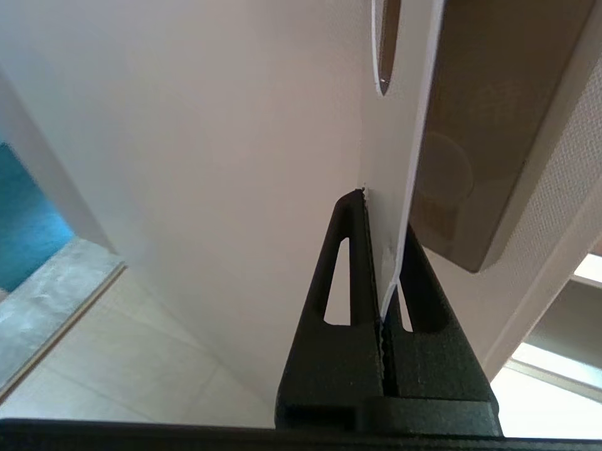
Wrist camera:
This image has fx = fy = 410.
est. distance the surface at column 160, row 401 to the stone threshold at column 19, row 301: 561 mm
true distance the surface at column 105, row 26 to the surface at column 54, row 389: 1019 mm
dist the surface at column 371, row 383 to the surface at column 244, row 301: 528 mm
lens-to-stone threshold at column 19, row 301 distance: 1229 mm
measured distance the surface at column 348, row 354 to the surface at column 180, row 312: 1027 mm
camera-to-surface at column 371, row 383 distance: 72 mm
